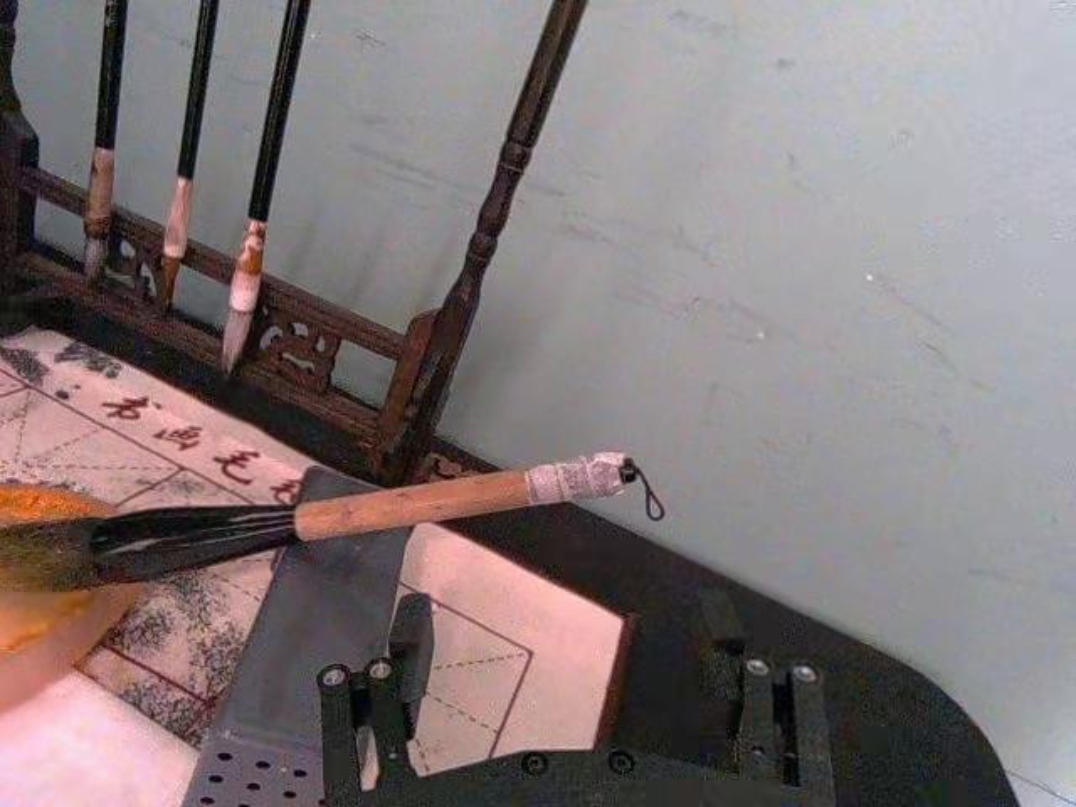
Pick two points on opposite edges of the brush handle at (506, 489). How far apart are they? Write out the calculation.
Real size ≈ 11.2 cm
Edges: (294, 521), (621, 472)
Size in pixels = √((621 − 294)² + (521 − 472)²) = 331 px
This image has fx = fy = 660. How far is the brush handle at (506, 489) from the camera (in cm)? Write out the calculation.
Depth = focal length × real size / size in pixels = 660 × 11.2 / 331 = 22.3 cm
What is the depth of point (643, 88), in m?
0.354
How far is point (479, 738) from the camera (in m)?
0.267
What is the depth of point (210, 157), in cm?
44.3
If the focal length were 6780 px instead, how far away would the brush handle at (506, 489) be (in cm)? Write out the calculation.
Depth = focal length × real size / size in pixels = 6780 × 11.2 / 331 = 229.4 cm
